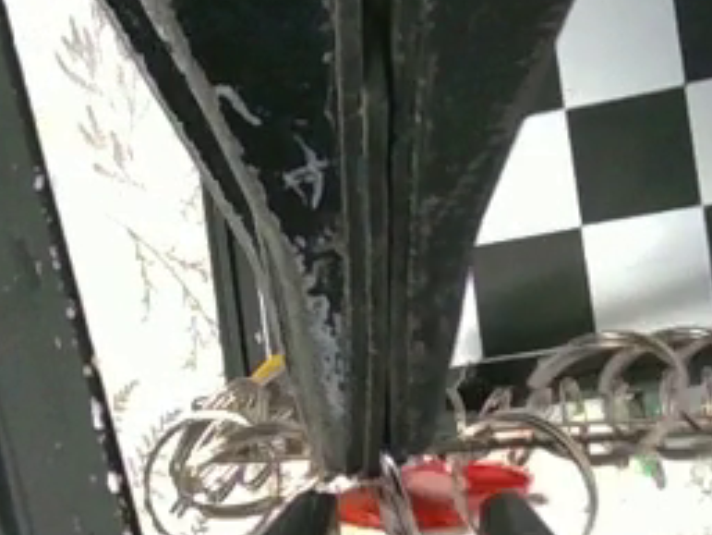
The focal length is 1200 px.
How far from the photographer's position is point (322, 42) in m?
0.105

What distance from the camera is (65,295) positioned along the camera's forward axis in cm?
44.3

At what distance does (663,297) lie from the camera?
0.347 metres

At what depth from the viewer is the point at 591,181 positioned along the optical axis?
14.04 inches

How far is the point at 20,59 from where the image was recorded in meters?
0.457

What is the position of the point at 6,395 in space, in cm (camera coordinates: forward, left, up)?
(45.0, 12.9, -4.8)

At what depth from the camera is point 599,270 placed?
35.4 cm

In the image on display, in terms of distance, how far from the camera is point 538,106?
364 millimetres

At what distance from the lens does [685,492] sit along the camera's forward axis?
36.0cm

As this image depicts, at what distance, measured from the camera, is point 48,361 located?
0.444 metres
